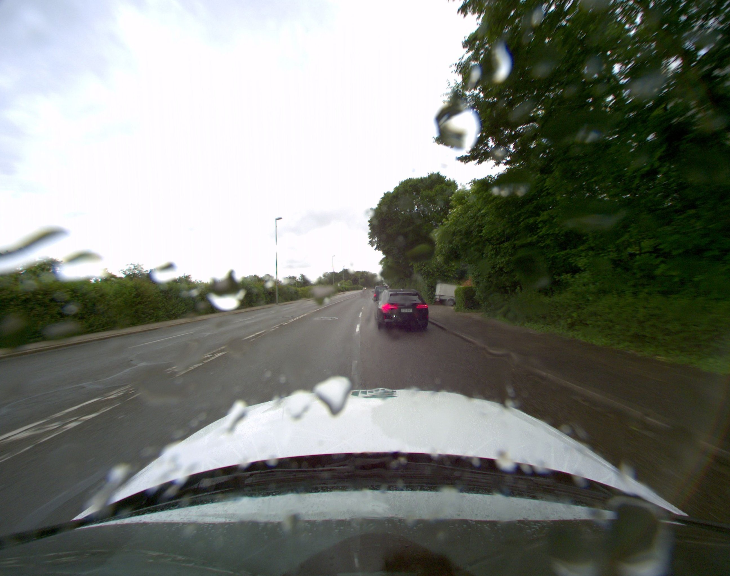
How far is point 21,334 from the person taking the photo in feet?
31.6

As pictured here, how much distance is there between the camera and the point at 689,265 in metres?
5.06

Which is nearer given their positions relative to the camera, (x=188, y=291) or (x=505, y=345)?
(x=505, y=345)

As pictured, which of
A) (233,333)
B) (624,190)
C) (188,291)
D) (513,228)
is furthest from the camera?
(188,291)

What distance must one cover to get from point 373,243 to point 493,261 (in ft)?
78.0

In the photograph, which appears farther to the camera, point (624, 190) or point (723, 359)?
point (624, 190)

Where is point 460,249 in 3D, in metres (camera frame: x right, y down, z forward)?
(3.91, -1.55, 11.81)

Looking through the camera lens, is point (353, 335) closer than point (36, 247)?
Yes

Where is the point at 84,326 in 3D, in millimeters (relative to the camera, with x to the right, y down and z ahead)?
(-12163, 1682, 11623)

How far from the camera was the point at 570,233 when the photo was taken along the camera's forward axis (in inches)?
309

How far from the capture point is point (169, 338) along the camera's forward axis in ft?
31.3

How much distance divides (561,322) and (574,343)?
3.67 feet

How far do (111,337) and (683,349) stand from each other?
17.0 metres

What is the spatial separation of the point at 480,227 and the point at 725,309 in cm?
707

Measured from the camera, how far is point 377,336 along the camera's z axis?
29.9 feet

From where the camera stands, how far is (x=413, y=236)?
2671 cm

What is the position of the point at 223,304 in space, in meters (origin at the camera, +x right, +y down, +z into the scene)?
(-12.30, 1.48, 22.91)

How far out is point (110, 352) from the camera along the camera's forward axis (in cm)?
766

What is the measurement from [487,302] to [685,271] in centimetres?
687

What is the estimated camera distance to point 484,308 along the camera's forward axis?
1159 centimetres

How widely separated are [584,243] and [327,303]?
914 inches

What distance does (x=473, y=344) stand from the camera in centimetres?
723

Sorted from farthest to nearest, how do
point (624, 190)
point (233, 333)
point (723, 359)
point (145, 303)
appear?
1. point (145, 303)
2. point (233, 333)
3. point (624, 190)
4. point (723, 359)
